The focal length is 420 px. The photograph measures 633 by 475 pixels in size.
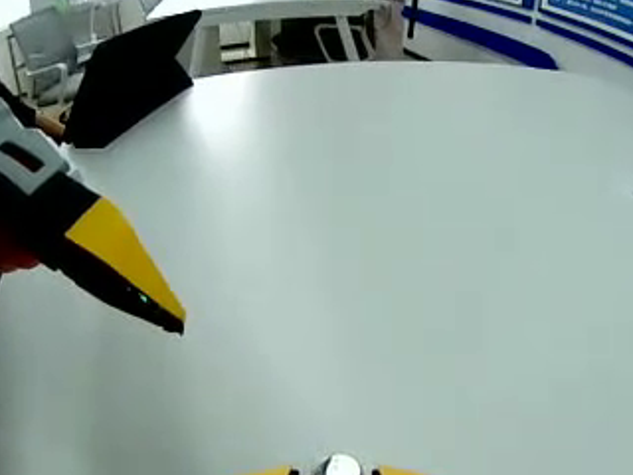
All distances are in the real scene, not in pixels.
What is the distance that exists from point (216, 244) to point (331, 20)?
2.222 meters

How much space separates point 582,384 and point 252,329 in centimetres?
18.3

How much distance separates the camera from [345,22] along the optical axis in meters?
1.912

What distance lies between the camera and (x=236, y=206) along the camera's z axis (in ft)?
1.027

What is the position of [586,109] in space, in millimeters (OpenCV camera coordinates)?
(446, -225, 570)

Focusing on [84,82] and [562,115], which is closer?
[84,82]

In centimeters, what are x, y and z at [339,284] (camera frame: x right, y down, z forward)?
(1.3, 2.7, 24.5)

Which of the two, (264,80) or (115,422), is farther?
(264,80)

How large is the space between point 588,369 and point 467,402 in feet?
0.263

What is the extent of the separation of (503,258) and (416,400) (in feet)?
0.430

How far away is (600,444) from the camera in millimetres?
151

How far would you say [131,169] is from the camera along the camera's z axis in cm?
37.4

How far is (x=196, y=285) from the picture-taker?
9.64 inches

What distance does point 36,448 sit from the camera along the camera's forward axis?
152 millimetres

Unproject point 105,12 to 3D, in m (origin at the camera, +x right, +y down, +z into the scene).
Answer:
(-2.121, -2.292, 3.369)

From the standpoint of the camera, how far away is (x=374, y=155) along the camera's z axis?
38.1 cm

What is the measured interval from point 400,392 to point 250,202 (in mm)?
189

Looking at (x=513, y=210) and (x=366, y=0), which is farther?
(x=366, y=0)

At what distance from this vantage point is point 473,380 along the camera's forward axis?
0.188 m

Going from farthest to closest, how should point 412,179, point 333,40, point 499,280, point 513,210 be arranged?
point 333,40 → point 412,179 → point 513,210 → point 499,280

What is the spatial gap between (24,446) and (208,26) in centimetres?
204.1

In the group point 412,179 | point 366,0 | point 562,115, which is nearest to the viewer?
point 412,179

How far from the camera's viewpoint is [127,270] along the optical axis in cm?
11.2
